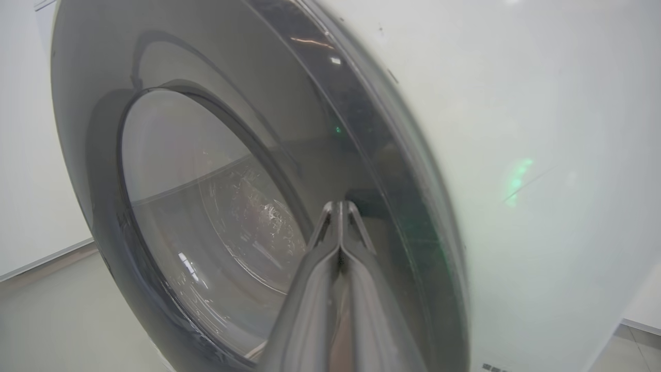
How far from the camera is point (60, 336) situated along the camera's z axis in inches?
24.22

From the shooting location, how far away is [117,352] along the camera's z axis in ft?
1.932
